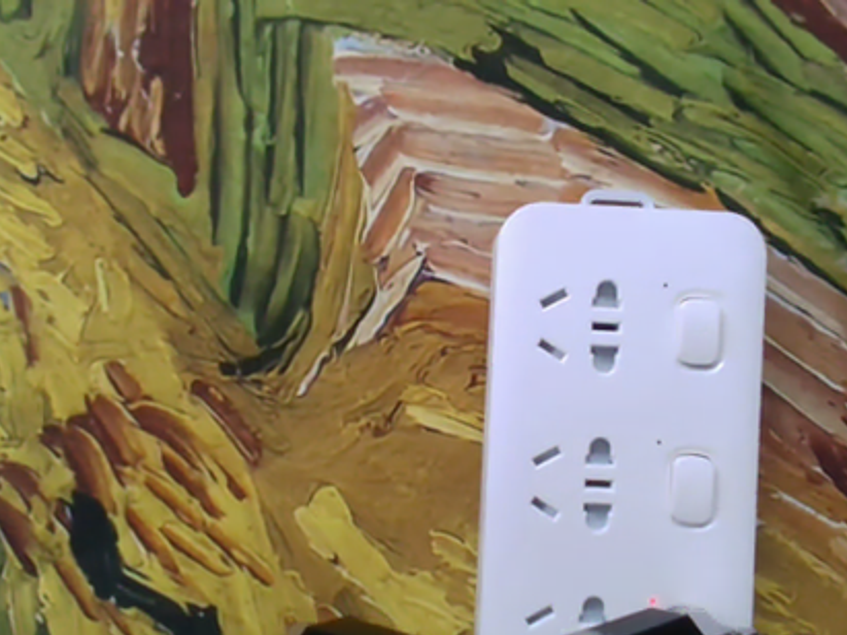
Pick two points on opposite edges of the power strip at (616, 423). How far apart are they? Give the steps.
Actual span ≈ 7.4 cm
Edge pixels: (487, 418), (757, 430)
Apparent span = √((757 − 487)² + (430 − 418)²) = 270 px
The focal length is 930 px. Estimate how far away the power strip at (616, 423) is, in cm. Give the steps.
Distance = focal length × actual span ÷ apparent span = 930 × 7.4 ÷ 270 = 25.5 cm
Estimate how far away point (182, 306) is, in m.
0.27
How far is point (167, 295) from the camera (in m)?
0.27
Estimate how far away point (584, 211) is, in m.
0.25
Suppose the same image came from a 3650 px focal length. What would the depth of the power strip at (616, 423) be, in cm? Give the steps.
Distance = focal length × actual span ÷ apparent span = 3650 × 7.4 ÷ 270 = 100.0 cm
